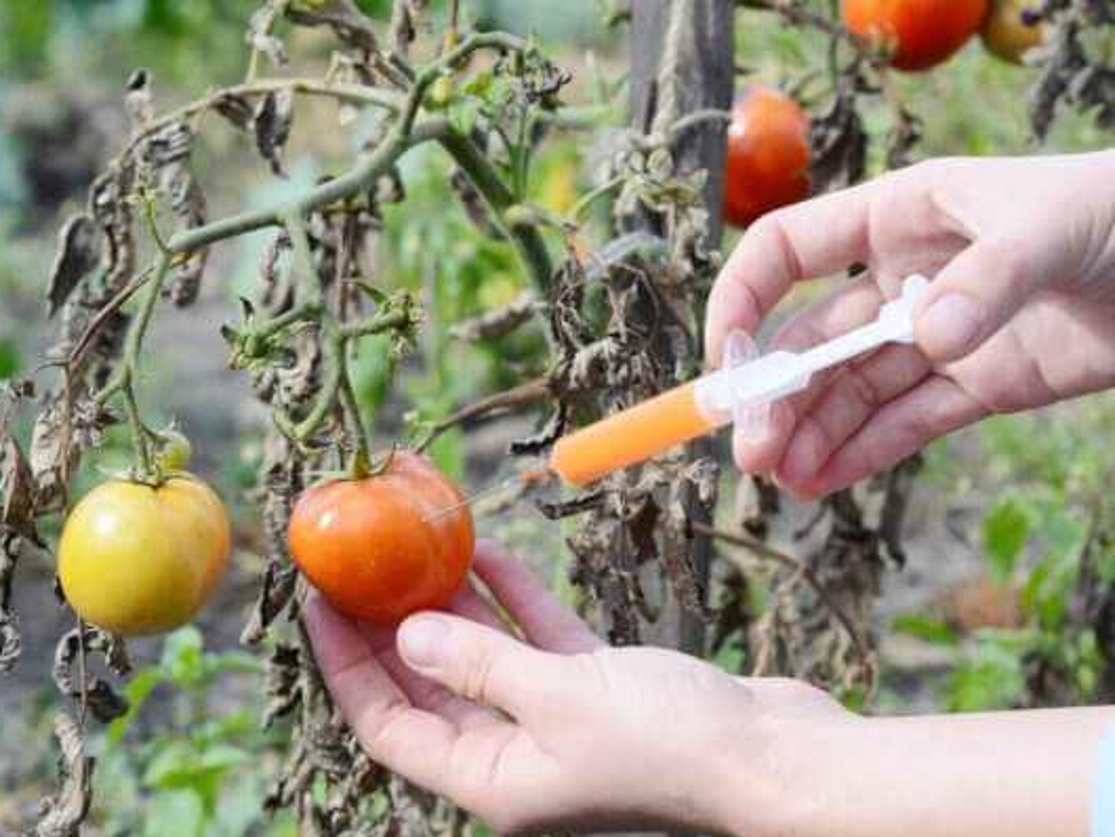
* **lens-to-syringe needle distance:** 64.5 cm
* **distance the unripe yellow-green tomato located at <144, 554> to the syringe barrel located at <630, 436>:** 15.1 cm
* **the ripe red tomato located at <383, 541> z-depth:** 60.8 cm
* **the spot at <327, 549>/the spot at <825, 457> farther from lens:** the spot at <825, 457>
